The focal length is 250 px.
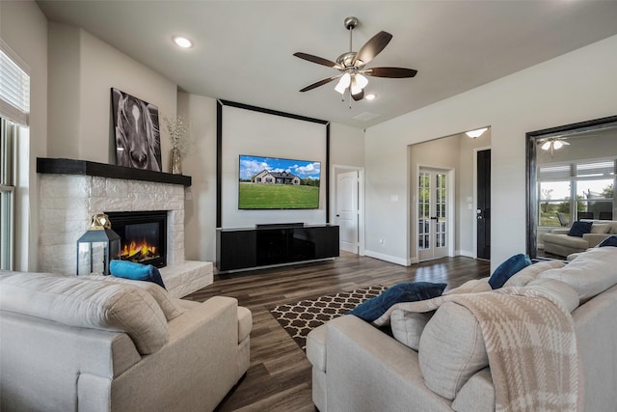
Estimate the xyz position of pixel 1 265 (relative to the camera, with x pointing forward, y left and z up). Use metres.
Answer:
(1.84, 2.26, -0.44)

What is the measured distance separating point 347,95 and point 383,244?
9.63ft

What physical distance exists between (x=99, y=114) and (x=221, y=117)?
170 cm

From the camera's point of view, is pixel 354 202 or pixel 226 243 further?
pixel 354 202

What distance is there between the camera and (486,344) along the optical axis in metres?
0.67

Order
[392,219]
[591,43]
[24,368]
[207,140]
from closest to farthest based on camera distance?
[24,368] → [591,43] → [207,140] → [392,219]

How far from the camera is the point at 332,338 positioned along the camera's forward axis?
1188 millimetres

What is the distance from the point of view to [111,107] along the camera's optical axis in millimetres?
2682

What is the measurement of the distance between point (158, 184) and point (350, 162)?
11.9 ft

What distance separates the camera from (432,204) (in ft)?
17.3

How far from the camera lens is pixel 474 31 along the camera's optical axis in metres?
2.37

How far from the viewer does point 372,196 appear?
540 centimetres

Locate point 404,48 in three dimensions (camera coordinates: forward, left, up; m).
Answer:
(2.63, -1.01, 1.65)

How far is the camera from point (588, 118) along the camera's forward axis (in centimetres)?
262

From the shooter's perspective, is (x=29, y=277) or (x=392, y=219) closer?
(x=29, y=277)

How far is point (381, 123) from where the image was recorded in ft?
16.8

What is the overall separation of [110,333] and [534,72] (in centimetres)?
446

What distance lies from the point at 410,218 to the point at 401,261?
843 millimetres

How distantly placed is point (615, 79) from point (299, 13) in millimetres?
3126

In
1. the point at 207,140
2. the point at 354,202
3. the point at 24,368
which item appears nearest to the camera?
the point at 24,368

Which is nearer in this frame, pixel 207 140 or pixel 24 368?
pixel 24 368

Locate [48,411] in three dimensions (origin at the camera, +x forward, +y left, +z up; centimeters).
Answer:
(89, 93, -73)

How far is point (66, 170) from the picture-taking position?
2.19m
